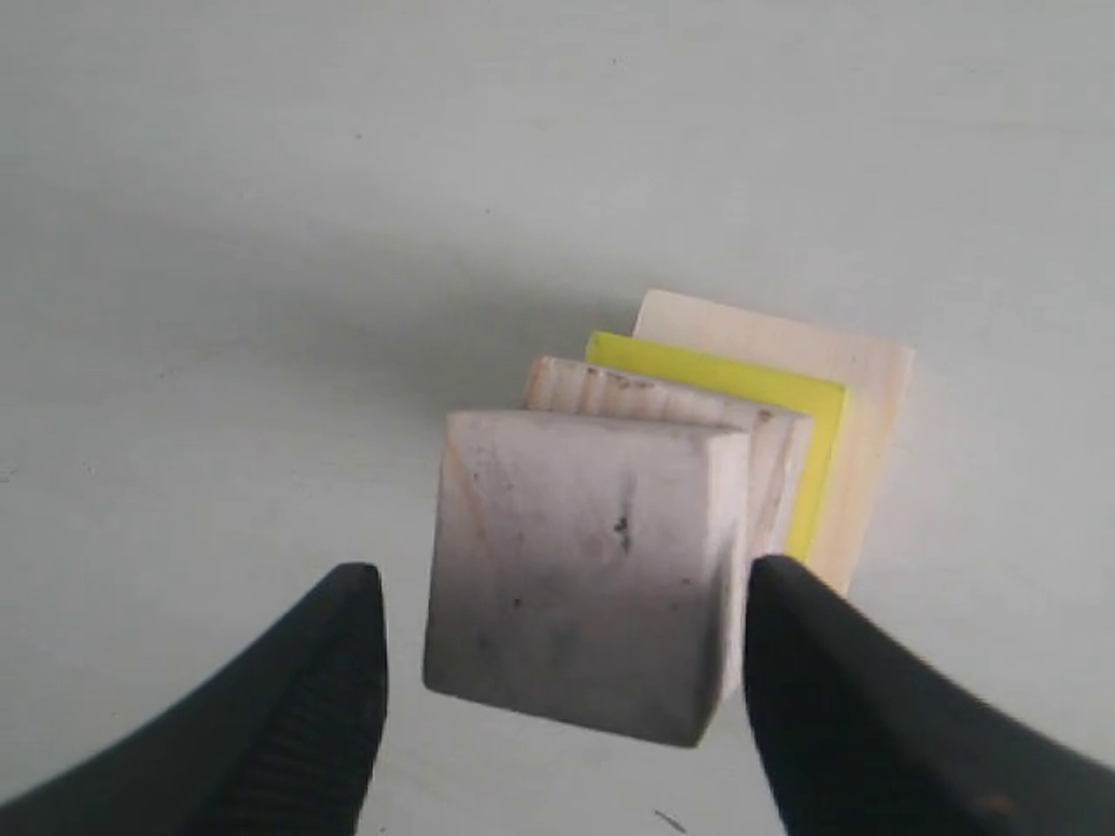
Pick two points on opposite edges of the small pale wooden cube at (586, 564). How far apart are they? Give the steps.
Real size ≈ 4.1 cm
Endpoints: (572, 722), (600, 419)
Size in pixels = sqrt((600 - 572)^2 + (722 - 419)^2) = 304 px
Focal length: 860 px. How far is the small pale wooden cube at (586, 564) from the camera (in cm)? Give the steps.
Distance from the camera = focal length * real size / size in pixels = 860 * 4.1 / 304 = 11.6 cm
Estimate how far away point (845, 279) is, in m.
0.320
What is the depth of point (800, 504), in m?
0.187
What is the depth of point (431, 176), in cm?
38.1
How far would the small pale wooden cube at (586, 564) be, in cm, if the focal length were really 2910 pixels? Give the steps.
Distance from the camera = focal length * real size / size in pixels = 2910 * 4.1 / 304 = 39.2 cm
